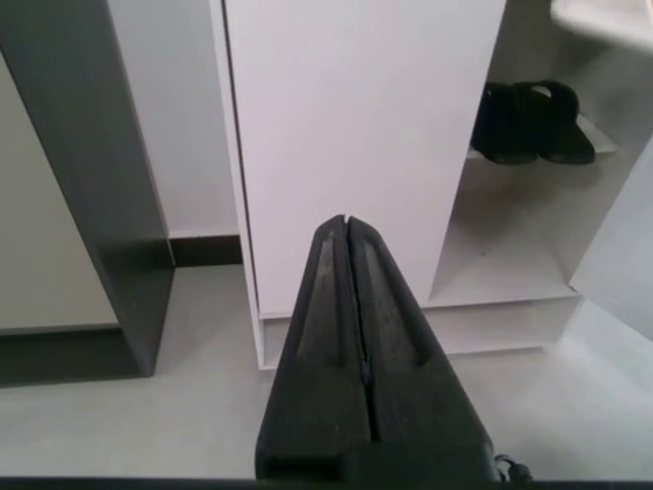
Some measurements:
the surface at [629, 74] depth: 58.4 cm
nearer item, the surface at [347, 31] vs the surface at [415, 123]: the surface at [347, 31]
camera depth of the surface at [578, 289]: 68.8 cm
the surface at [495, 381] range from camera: 74.6 cm
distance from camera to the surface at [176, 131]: 73.8 cm
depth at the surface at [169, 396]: 69.0 cm
